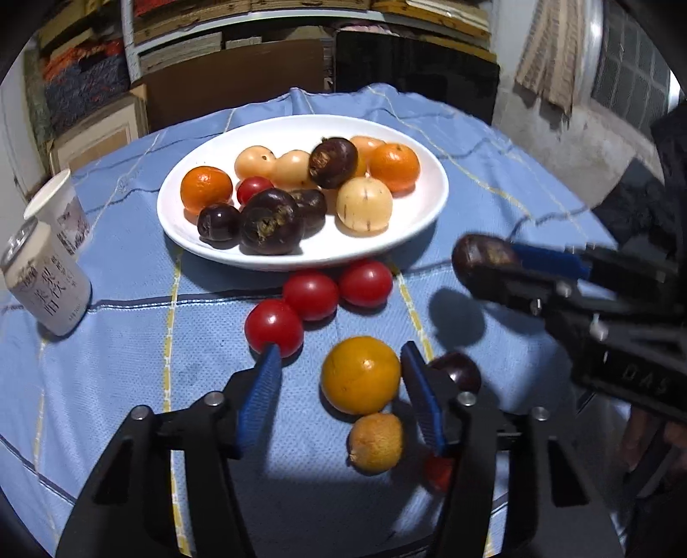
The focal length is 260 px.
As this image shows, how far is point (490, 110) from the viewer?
114.2cm

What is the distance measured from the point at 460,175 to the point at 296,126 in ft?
0.686

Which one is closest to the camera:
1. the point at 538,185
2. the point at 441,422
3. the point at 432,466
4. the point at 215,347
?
the point at 441,422

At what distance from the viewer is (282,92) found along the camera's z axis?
37.10 inches

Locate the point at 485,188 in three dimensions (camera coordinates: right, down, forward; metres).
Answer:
(0.168, -0.109, 0.257)

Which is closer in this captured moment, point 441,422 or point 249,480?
point 441,422

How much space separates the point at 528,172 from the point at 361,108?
306mm

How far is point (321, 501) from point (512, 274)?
0.444 feet

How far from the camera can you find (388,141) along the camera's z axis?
0.264 metres

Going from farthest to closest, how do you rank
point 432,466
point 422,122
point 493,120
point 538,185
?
point 493,120 > point 422,122 > point 538,185 > point 432,466

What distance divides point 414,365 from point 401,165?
0.166 m

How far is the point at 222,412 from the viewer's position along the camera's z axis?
0.069 metres

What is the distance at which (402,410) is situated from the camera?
4.87 inches

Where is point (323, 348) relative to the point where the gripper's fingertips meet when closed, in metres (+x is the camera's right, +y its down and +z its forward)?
(-0.009, 0.001, 0.013)

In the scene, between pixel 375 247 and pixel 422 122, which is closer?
pixel 375 247

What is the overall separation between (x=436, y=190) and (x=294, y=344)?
0.162 metres

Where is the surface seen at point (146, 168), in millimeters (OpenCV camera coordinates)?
(-286, -171, 287)

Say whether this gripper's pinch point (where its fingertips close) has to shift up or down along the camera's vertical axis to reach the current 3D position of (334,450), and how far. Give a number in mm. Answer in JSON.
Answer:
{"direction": "down", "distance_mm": 47}

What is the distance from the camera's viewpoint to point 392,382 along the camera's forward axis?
0.352ft

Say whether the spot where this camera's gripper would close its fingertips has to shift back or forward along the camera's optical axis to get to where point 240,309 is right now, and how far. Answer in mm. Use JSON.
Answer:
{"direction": "forward", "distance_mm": 25}

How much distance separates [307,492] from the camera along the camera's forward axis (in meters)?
0.096

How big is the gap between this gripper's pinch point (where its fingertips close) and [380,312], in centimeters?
4.2

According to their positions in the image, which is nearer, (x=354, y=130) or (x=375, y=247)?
(x=375, y=247)

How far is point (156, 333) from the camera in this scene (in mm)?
141

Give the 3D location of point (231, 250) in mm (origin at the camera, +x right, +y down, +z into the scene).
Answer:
(-75, -22, 170)

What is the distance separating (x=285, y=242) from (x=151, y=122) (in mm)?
1247

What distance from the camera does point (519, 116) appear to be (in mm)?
1046
